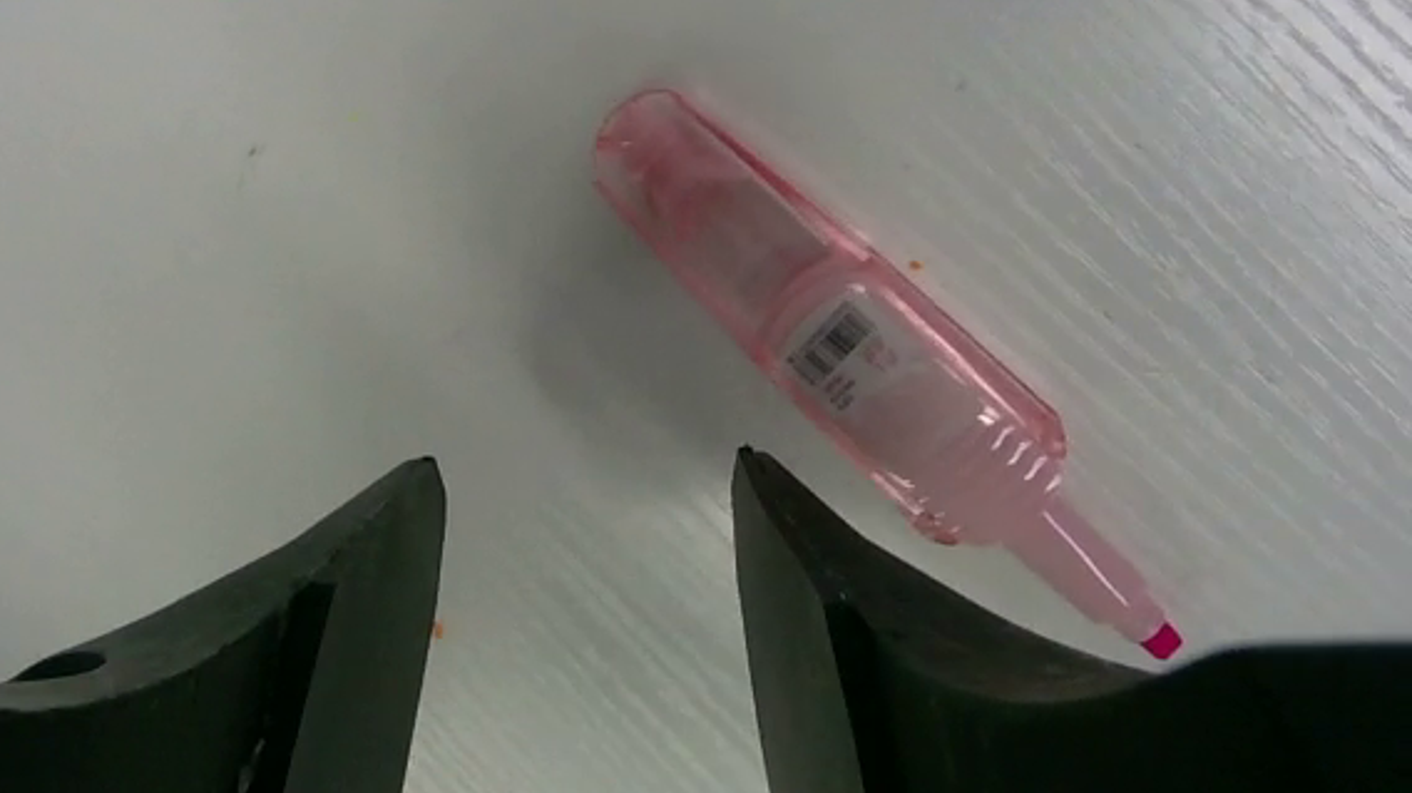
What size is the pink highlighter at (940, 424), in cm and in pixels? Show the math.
Actual size ≈ 12.1 cm
Edges: (622, 106), (1169, 653)
Size in the image = √((1169 − 622)² + (653 − 106)²) = 774 px
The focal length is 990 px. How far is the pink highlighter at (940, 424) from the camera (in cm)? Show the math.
Distance from the camera = focal length × actual size / size in the image = 990 × 12.1 / 774 = 15.5 cm
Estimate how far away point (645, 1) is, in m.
0.152
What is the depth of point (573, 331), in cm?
17.1
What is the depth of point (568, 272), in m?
0.168
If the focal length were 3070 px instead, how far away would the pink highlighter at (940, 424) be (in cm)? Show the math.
Distance from the camera = focal length × actual size / size in the image = 3070 × 12.1 / 774 = 48.0 cm
